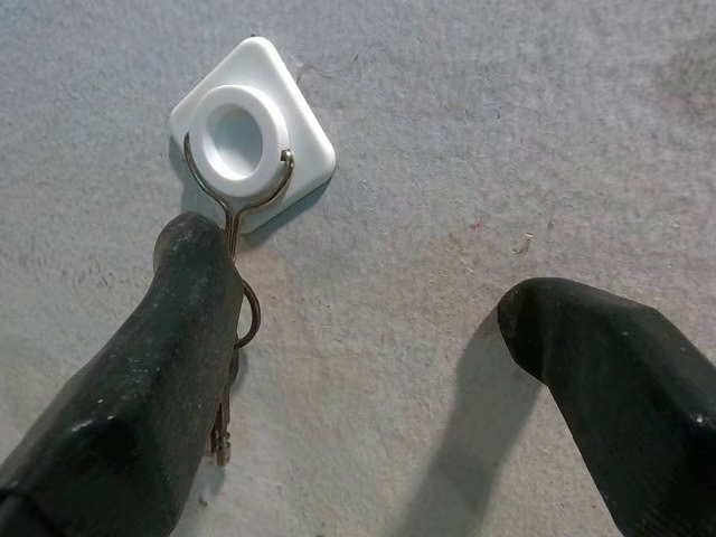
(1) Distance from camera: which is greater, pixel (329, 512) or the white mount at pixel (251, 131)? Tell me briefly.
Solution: It's pixel (329, 512).
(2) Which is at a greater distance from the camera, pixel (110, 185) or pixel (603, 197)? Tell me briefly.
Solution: That would be pixel (110, 185).
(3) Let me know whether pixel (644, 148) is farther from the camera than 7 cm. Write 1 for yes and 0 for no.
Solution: 1
